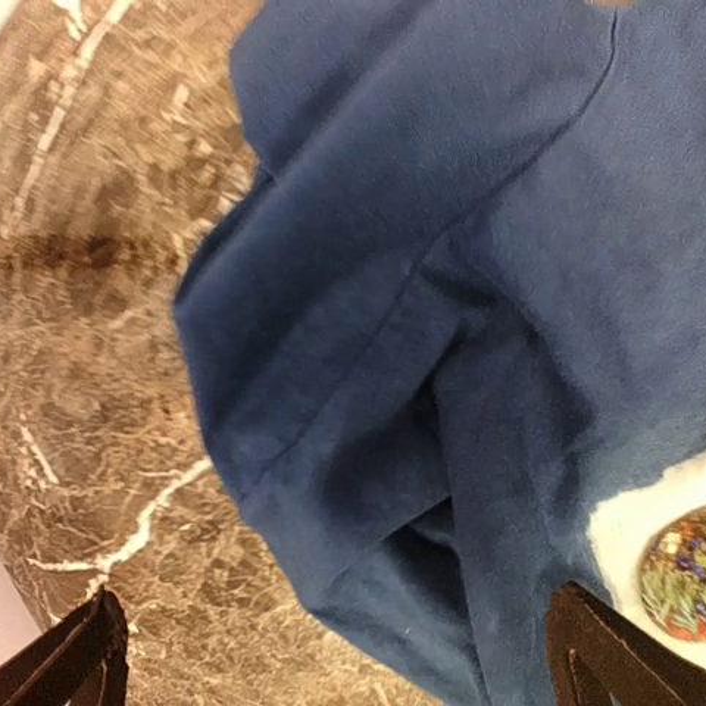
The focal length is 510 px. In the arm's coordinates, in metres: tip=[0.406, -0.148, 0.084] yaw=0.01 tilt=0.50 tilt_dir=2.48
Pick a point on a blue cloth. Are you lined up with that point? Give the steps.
Blue cloth: at (505, 283)
Going straight down, the gripper lands at: (407, 524)
Error right in the picture: about 0.026 m
Error up in the picture: about 0.067 m
Picture right, in the arm's axes = (cos(yaw), sin(yaw)) = (cos(0.01), sin(0.01)) = (1.000, 0.010)
Picture up, in the arm's axes = (-sin(yaw), cos(yaw)) = (-0.010, 1.000)
Move = error right * picture right + error up * picture up = 0.026 * (1.000, 0.010) + 0.067 * (-0.010, 1.000) = (0.025, 0.067) m
New position = tip + move = (0.406, -0.148) + (0.025, 0.067) = (0.431, -0.081) m
Length of the move = sqrt(0.025^2 + 0.067^2) = 0.072 m
Lined up (within 0.02 m)? 0.072 >= 0.02, so no
